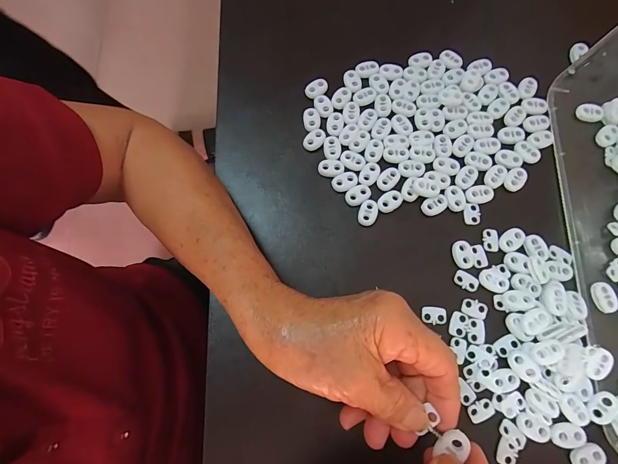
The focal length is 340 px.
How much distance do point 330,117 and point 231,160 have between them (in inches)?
3.84

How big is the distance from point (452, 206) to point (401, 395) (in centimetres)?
16.4

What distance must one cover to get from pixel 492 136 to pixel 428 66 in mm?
90

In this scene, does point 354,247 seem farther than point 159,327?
No

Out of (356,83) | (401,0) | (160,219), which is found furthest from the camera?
(401,0)

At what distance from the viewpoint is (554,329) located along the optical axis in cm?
24.5

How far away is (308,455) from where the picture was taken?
284 mm

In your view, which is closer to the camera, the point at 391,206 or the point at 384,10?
the point at 391,206

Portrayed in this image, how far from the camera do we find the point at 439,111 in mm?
305

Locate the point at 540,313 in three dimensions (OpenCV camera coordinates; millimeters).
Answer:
(172, 60, 249)

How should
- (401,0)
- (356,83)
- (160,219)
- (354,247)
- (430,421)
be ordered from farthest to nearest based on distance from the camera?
(401,0)
(356,83)
(354,247)
(160,219)
(430,421)

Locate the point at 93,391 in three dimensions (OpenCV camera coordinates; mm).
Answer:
(-135, 100, 211)

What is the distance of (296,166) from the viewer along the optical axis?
29.6 centimetres

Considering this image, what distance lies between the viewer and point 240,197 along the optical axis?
0.289 m

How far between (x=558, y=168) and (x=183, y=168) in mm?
311

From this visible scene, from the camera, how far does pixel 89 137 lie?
0.232 metres

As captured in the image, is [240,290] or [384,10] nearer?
[240,290]

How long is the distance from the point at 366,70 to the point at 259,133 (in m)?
0.119

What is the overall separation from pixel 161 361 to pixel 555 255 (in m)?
0.355

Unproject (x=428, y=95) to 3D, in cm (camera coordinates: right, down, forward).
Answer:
(11.1, -12.6, 31.1)

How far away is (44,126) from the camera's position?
0.206 metres

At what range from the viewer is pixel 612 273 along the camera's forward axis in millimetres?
259

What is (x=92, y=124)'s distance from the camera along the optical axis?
0.242m
